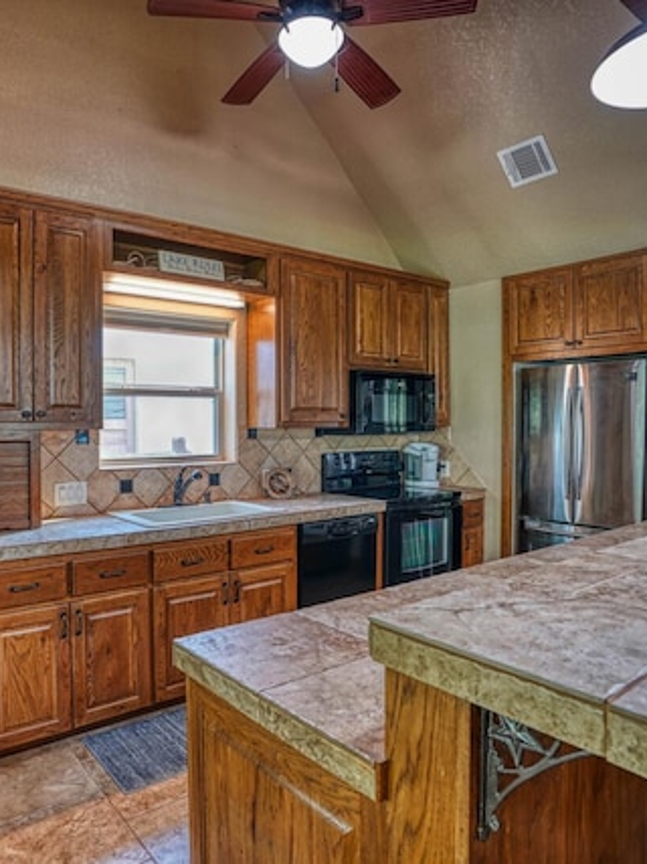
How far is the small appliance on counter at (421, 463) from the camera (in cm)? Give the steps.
Edges: (420, 441), (420, 491)
Real size ≈ 37.0 cm
Size in the image = 491 - 441 = 50 px
Focal length ≈ 610 px
Distance from the camera = focal length * real size / size in the image = 610 * 37.0 / 50 = 451.4 cm
